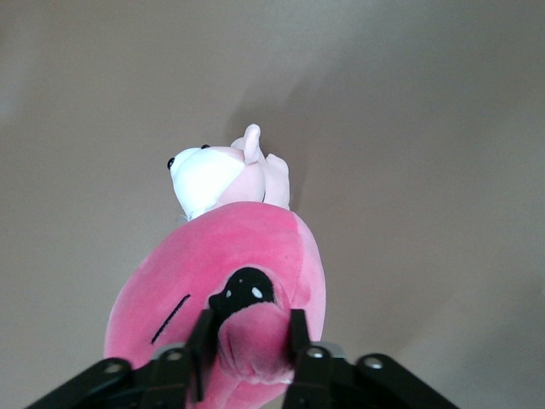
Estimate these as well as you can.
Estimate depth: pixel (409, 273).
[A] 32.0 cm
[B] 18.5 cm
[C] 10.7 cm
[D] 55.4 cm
D
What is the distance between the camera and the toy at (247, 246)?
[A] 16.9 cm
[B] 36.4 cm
A
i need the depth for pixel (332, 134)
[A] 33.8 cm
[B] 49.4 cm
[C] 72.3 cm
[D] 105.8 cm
B
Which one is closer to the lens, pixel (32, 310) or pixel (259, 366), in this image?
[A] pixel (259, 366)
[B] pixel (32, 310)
A
